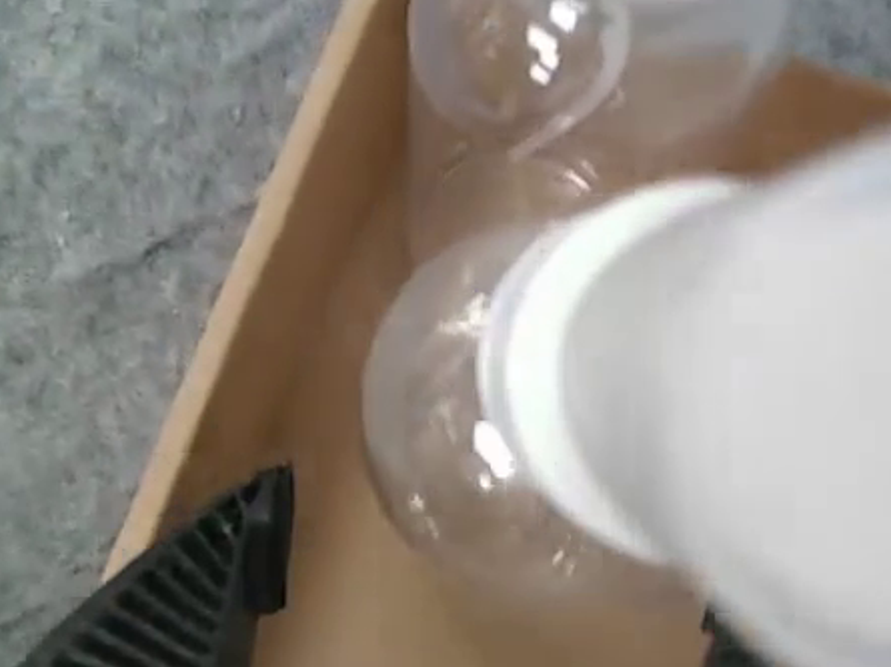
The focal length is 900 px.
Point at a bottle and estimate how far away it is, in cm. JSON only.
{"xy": [599, 17], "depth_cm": 9.0}
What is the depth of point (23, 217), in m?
0.187
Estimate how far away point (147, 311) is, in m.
0.182
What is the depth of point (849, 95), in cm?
14.3
